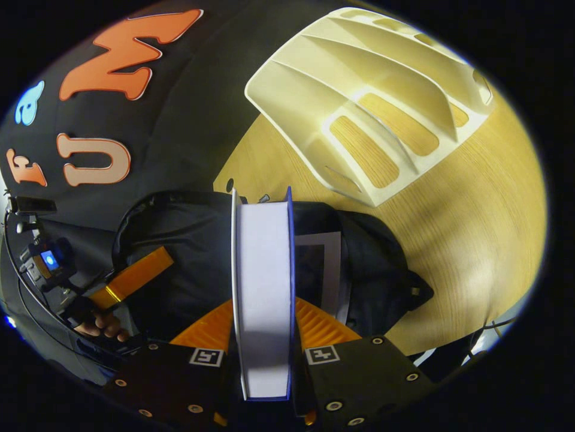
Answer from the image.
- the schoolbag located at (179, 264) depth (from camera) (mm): 211
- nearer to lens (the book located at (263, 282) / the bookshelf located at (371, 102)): book
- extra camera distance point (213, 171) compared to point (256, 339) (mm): 643
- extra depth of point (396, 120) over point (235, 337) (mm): 147
